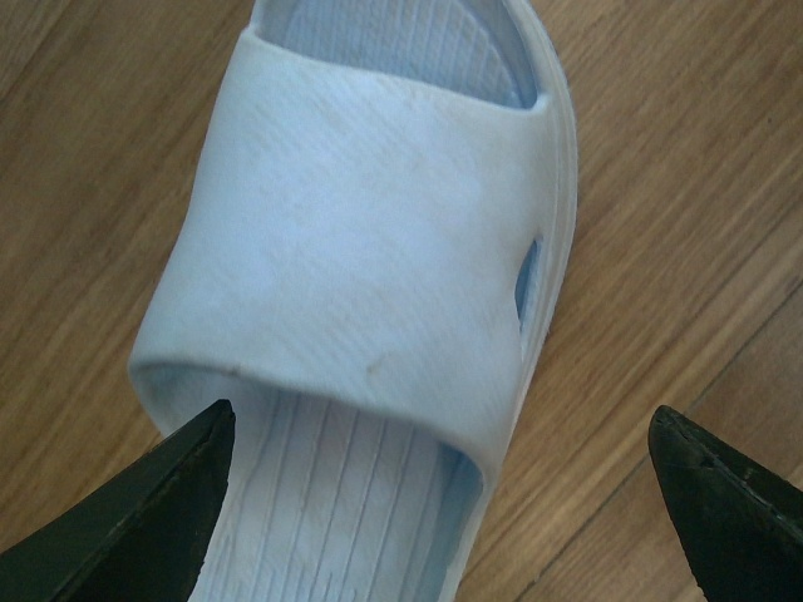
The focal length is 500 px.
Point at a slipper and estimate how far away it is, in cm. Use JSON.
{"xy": [363, 251], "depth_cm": 9.4}
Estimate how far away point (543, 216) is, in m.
0.123
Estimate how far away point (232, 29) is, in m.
0.145
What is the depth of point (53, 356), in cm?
15.5
